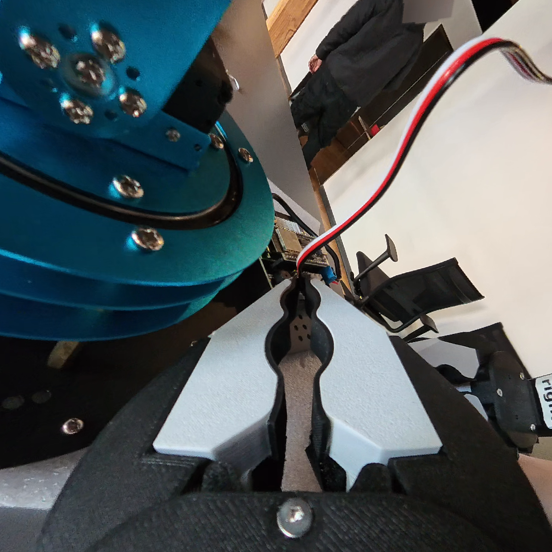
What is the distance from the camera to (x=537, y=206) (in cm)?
189.3

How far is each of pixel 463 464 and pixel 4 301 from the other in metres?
0.104

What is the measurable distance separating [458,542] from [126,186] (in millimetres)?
93

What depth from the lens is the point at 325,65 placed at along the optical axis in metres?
2.531

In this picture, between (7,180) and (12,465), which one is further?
(12,465)

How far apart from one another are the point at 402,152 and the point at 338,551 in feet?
0.317

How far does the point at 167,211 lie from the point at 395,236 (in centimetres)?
285.5

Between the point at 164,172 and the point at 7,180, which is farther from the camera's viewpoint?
the point at 164,172

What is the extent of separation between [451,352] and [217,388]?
194mm

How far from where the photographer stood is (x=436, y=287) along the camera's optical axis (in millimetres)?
1785

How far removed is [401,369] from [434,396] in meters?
0.011

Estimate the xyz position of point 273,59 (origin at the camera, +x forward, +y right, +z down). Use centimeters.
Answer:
(64.8, 0.0, -41.9)

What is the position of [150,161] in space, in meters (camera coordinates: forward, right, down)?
(0.086, -0.032, -0.029)

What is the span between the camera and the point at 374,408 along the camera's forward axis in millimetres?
67

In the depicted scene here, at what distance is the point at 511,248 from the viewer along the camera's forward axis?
1.919 meters

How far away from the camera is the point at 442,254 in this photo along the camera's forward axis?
228.3 centimetres

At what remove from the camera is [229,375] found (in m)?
0.081

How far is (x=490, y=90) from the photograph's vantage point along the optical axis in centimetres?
245.5

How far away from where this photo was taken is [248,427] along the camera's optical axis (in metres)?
0.066

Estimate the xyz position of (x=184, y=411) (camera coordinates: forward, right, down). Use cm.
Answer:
(7.2, -2.2, 3.3)
